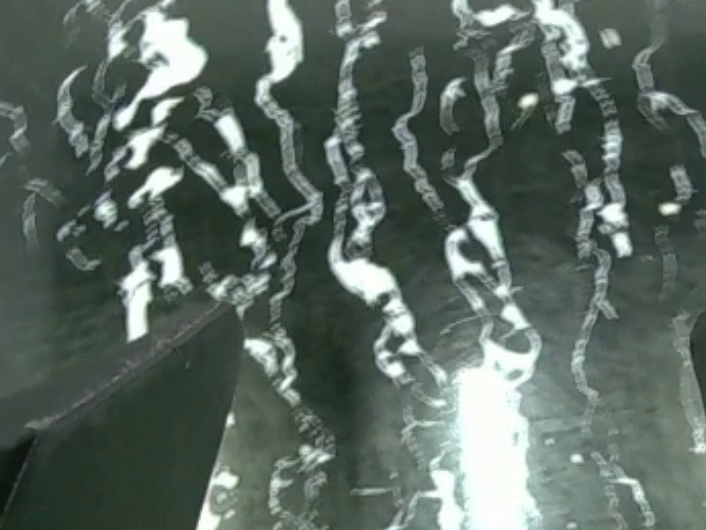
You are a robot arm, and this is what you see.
<question>what is distance of pixel (459, 37) to the camera
[1] 8 in
[2] 4 in
[3] 16 in
[4] 2 in</question>
<answer>3</answer>
<question>What is the depth value of pixel (524, 228)?
[1] 10 in
[2] 5 in
[3] 15 in
[4] 7 in</question>
<answer>3</answer>
<question>Pixel (177, 514) is how far from the camera?
[1] 5 in
[2] 3 in</question>
<answer>1</answer>
<question>Please estimate how far pixel (459, 37) lies from pixel (105, 84).
[1] 4 in
[2] 7 in</question>
<answer>2</answer>
<question>Give me the depth of pixel (93, 258).
[1] 8 in
[2] 15 in</question>
<answer>2</answer>
<question>Pixel (586, 473): more than 7 in from the lens or not?
[1] Yes
[2] No</question>
<answer>1</answer>
<question>what depth is pixel (105, 84) at
[1] 87 in
[2] 15 in
[3] 49 in
[4] 27 in</question>
<answer>2</answer>
